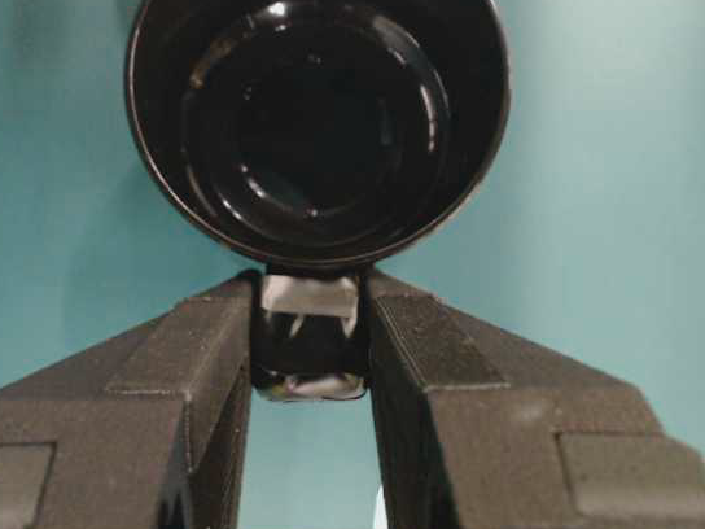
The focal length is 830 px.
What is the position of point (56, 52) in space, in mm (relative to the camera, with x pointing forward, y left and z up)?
(203, 74, 53)

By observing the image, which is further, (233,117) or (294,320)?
(233,117)

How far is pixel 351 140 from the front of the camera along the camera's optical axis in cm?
16.5

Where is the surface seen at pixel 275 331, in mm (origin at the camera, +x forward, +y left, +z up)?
(135, 13, -11)

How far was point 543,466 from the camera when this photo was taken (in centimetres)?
8.0

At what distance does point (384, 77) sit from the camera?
0.528 feet

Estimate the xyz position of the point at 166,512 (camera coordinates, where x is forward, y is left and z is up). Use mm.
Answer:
(79, 18, -24)

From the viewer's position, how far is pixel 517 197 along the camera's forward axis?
20.9cm

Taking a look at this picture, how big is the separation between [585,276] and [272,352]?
0.339ft

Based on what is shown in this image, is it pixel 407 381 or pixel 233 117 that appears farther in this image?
pixel 233 117

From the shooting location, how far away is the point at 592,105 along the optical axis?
0.696 feet

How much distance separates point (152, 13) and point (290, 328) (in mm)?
56

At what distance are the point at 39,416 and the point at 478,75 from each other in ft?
0.308

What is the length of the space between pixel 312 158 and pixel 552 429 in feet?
0.297

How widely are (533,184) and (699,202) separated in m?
0.043

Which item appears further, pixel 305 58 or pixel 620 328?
pixel 620 328

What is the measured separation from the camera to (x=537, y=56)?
0.212 m

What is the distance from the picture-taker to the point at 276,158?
0.537 feet

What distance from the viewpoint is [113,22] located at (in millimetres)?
205

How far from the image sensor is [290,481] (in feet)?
0.656

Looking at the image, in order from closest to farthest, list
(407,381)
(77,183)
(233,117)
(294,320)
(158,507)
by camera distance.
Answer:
(158,507) < (407,381) < (294,320) < (233,117) < (77,183)

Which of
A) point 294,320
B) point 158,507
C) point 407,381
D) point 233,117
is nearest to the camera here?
point 158,507

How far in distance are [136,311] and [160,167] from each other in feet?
0.250
